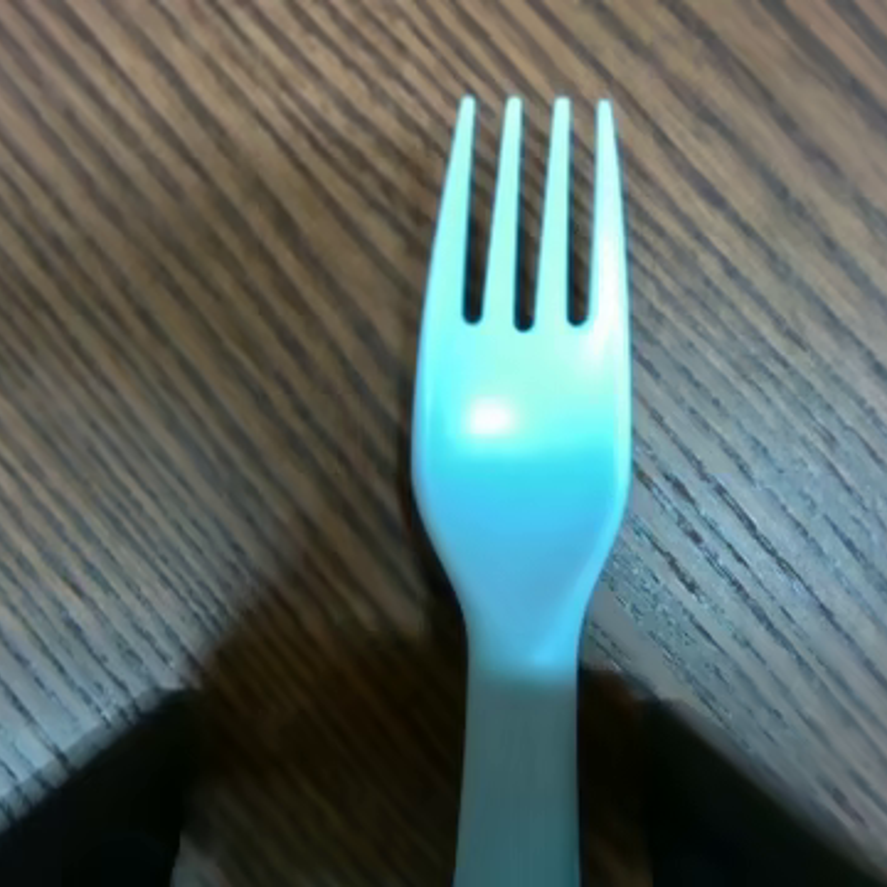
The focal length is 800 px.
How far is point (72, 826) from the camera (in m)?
0.06
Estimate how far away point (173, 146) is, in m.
0.10
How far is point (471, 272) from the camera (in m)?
0.10
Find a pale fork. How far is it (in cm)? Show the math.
Position in the image: (523, 390)
Edge pixels: (415, 491), (627, 491)
Apparent size = 627 - 415 = 212 px
Actual size ≈ 2.4 cm
Depth = focal length * actual size / apparent size = 800 * 2.4 / 212 = 9.1 cm
